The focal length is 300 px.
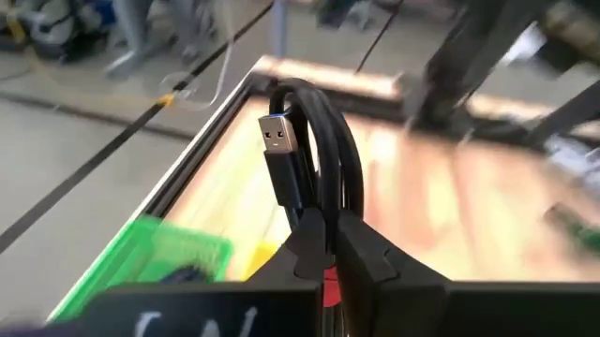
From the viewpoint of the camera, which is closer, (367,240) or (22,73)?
(367,240)

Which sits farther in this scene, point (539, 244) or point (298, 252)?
point (539, 244)

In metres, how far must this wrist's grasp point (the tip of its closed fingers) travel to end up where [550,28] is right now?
0.19

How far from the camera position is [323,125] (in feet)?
0.32

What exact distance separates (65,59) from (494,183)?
2977 mm

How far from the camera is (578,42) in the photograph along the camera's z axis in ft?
0.58

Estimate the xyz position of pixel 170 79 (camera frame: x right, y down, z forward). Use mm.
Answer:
(-1010, -706, 2307)

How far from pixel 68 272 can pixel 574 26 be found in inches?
60.04

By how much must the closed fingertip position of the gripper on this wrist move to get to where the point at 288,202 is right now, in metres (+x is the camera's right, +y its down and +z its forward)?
(-0.015, -0.007, 0.004)

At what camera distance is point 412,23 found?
3.77 metres

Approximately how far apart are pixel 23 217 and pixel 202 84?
136.3 centimetres

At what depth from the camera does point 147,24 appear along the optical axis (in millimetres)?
2697

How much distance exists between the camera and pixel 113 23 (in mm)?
2795

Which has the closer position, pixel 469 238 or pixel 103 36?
pixel 469 238

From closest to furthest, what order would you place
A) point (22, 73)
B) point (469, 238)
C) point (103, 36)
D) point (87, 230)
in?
point (469, 238) < point (87, 230) < point (22, 73) < point (103, 36)

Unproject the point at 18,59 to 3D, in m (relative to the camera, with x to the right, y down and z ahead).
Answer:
(-2.182, -0.862, 2.312)

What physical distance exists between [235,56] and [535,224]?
2.62 m

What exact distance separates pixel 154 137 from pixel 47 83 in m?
1.06

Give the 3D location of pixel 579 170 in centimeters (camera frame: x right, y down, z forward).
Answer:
(44.0, -0.1, 47.7)

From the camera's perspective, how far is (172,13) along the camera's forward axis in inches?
100.82

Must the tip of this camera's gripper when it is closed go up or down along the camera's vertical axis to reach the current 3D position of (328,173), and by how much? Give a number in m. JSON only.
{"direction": "up", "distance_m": 0.018}

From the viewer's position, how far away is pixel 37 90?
204.8 cm

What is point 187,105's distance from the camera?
2060 millimetres

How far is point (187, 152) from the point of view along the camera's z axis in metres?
0.45

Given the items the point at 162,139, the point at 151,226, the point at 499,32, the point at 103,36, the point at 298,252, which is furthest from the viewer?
the point at 103,36

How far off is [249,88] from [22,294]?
120.6 centimetres

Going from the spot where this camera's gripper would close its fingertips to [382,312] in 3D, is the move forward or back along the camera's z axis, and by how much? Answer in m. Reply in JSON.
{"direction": "back", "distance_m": 0.053}
